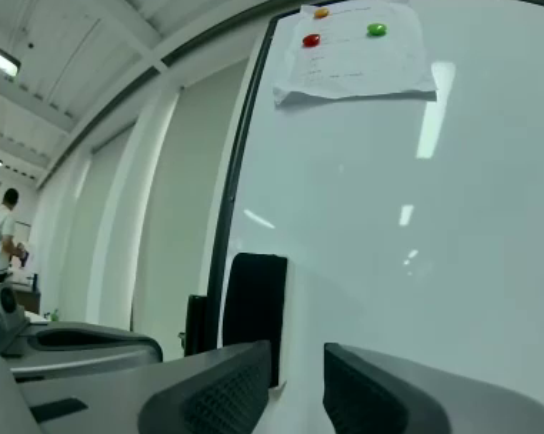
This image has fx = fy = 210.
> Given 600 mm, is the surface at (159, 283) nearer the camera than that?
no
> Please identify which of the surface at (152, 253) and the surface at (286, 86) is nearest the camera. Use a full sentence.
Of the surface at (152, 253) and the surface at (286, 86), the lower depth value goes to the surface at (286, 86).
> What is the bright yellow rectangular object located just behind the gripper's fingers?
It is black, not yellow; it resembles an eraser.
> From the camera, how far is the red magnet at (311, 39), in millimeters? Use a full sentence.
The z-distance from the camera to the red magnet at (311, 39) is 298 mm.
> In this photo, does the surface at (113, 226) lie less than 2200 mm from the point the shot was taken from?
yes
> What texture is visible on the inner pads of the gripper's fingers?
A fine, raised crosshatched texture.
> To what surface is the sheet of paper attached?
A whiteboard.
